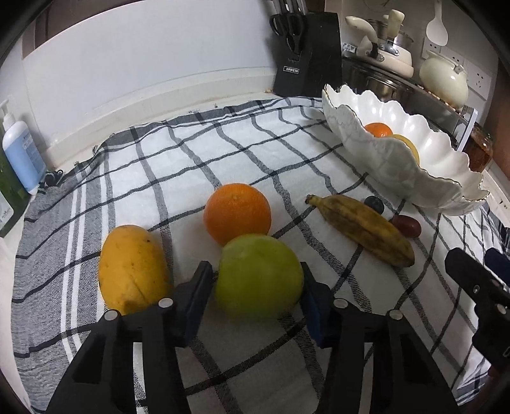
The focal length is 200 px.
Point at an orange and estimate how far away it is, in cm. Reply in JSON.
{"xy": [237, 211], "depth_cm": 11.8}
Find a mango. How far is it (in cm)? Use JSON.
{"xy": [132, 267], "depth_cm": 9.0}
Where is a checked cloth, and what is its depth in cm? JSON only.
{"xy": [178, 159], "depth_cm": 20.6}
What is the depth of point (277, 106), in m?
0.304
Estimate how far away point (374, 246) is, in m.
0.123
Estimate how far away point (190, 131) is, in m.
0.247
